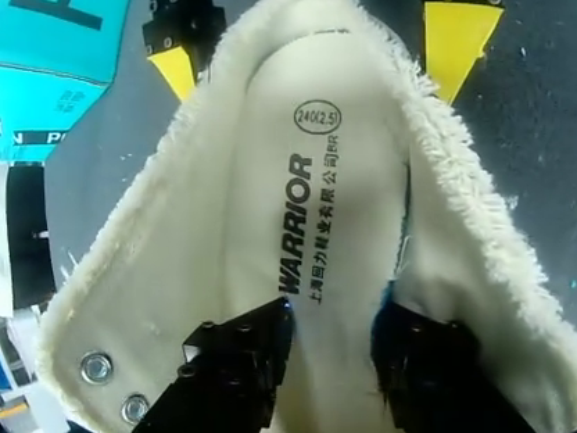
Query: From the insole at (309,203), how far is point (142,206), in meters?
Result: 0.058 m
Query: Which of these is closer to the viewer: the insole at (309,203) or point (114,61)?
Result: The insole at (309,203)
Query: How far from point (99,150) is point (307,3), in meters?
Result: 0.230 m
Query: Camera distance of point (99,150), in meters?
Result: 0.219 m
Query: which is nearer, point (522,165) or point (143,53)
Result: Point (522,165)
